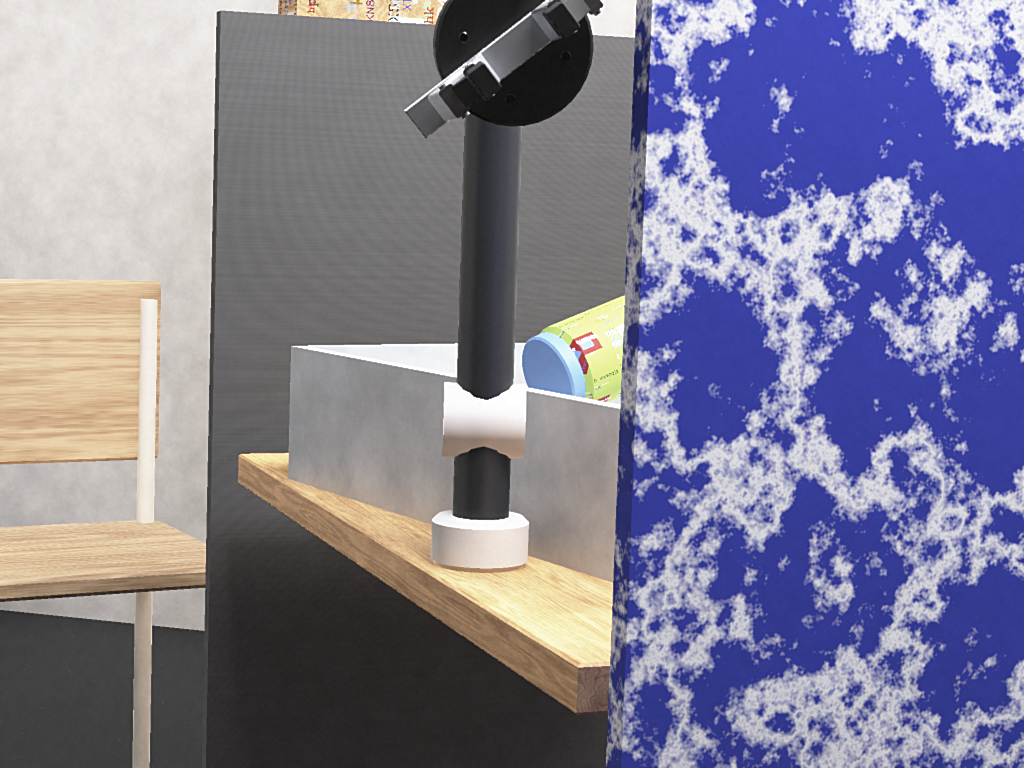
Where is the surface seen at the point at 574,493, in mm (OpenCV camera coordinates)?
(44, 77, 1377)

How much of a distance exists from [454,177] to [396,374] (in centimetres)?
50.5

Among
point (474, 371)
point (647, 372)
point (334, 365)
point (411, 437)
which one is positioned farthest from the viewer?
point (334, 365)

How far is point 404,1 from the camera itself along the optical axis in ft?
9.576

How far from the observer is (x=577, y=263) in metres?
2.108

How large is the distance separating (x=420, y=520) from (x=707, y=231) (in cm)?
61.0

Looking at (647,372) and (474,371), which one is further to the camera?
(474,371)

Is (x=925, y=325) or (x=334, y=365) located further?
(x=334, y=365)

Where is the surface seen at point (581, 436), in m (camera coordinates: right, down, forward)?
(0.048, 0.037, 1.368)

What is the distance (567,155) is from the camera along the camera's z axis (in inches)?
82.32

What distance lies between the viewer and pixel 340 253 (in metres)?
2.015

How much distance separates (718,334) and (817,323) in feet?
0.191

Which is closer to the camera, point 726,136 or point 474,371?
point 726,136

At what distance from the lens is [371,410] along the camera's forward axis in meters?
1.628

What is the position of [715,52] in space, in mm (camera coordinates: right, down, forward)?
(104, -169, 1000)

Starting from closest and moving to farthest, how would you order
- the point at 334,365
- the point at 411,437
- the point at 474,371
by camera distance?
the point at 474,371
the point at 411,437
the point at 334,365

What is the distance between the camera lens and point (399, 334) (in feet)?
6.712

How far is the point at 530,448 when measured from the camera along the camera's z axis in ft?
4.671

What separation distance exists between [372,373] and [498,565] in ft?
1.043

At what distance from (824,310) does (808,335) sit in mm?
16

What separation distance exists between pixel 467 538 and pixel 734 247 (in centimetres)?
41.0

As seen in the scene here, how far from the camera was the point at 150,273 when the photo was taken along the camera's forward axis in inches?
173.54

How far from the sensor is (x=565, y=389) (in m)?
1.690
